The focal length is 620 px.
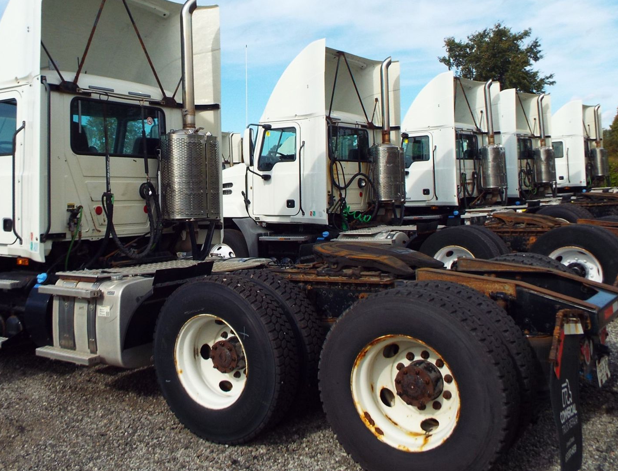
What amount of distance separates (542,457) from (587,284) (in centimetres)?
103

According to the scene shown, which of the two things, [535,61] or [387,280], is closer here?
[387,280]

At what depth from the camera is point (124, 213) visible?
5886mm

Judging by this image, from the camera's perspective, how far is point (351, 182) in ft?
31.5

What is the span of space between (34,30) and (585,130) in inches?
678

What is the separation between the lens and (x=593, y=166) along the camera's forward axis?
739 inches

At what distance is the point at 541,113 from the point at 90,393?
47.1ft

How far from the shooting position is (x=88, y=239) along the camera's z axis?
5682 mm

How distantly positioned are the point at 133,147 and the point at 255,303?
2.87 m

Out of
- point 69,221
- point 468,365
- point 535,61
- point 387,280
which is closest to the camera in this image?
point 468,365

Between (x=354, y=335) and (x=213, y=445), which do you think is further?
(x=213, y=445)

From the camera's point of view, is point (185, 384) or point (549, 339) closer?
point (549, 339)

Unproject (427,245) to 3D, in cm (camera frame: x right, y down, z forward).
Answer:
(163, 13, 870)

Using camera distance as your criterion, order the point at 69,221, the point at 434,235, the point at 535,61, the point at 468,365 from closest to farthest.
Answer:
the point at 468,365
the point at 69,221
the point at 434,235
the point at 535,61

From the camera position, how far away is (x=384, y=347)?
11.2ft

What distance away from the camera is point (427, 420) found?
333 centimetres

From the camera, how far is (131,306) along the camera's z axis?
4.66 meters

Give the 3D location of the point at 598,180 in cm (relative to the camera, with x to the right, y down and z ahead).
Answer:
(889, -171, 1951)

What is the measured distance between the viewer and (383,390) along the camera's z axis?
3491 mm

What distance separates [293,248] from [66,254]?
456 centimetres

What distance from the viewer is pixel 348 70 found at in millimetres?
9624

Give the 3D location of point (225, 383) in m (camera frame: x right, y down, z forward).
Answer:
(-0.56, 0.99, 4.21)

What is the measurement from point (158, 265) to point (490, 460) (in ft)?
11.5
